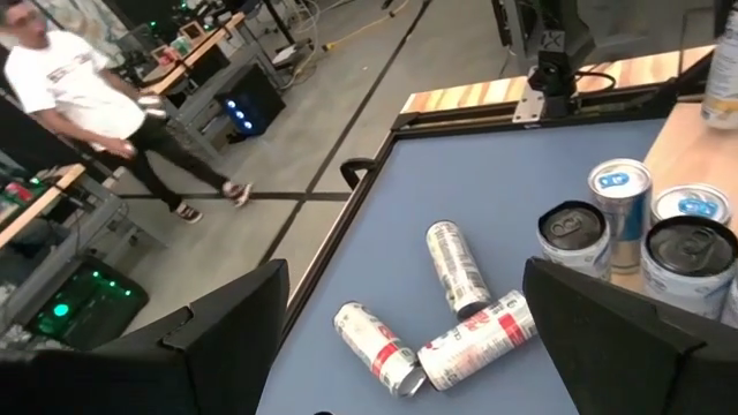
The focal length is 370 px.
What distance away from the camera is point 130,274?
270.7cm

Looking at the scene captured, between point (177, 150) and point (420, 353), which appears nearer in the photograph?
point (420, 353)

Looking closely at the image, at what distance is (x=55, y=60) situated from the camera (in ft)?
5.821

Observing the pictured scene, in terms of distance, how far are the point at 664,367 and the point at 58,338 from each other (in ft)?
8.967

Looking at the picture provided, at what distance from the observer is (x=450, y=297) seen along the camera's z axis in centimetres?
50.5

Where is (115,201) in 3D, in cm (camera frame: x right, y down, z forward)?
(-166.4, -5.9, 239.7)

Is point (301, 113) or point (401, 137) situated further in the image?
point (301, 113)

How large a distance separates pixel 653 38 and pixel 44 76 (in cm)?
285.8

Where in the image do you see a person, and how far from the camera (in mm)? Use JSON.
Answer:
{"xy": [81, 87], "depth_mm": 1867}

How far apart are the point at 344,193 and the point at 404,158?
127.5 cm

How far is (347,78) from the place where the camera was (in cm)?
319.9

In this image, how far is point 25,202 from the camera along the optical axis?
7.023 ft

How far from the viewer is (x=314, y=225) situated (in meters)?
2.042

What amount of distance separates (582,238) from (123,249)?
336.9 centimetres

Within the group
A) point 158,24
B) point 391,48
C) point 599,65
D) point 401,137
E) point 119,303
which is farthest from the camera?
point 391,48

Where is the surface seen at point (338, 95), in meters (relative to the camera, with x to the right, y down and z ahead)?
(-0.281, -0.947, 3.066)

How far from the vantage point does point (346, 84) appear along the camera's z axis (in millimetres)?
3115

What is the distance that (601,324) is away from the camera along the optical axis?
0.246ft
